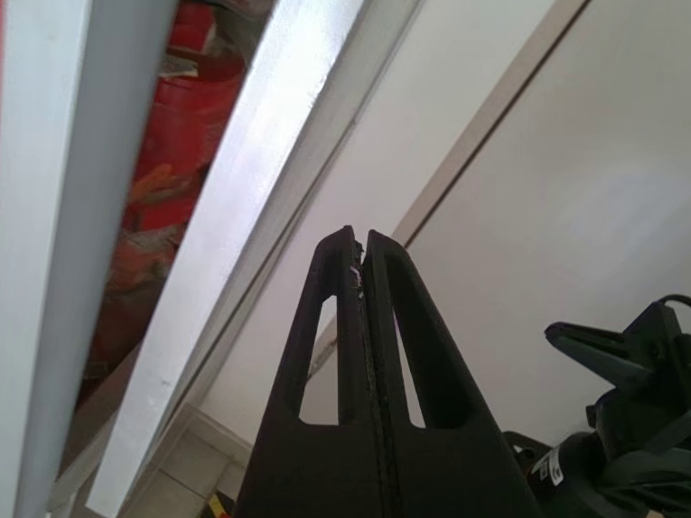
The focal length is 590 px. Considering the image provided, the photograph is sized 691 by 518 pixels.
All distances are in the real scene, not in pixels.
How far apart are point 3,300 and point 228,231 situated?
3.41 inches

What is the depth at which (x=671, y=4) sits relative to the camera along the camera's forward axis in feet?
2.269

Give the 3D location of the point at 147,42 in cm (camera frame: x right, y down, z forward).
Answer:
(-5.8, -6.3, 17.1)

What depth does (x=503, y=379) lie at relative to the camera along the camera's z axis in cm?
107.6

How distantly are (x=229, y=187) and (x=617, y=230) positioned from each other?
2.568 ft

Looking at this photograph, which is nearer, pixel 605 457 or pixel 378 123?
pixel 605 457

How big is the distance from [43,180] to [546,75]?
0.712m

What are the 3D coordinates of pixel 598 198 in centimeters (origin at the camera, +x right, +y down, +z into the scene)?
(35.1, -8.3, 84.3)

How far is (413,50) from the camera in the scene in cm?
76.5

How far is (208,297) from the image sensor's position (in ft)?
0.775

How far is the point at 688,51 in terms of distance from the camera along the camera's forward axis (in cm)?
71.6

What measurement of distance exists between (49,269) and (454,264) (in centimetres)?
81.2

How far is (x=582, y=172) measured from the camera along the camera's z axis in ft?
2.709

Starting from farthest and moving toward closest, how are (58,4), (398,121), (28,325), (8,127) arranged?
(398,121) > (28,325) > (8,127) > (58,4)

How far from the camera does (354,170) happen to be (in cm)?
90.4

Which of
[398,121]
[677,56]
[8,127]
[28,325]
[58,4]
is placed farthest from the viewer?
[398,121]

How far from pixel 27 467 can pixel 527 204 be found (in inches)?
29.29

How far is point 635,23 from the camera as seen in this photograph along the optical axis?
2.322 ft

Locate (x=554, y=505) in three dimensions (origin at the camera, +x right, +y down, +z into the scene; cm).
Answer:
(16.9, 20.1, 48.3)

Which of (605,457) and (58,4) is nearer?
(58,4)

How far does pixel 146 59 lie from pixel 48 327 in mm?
109

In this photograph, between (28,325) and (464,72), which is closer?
(28,325)

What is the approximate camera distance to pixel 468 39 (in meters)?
0.745
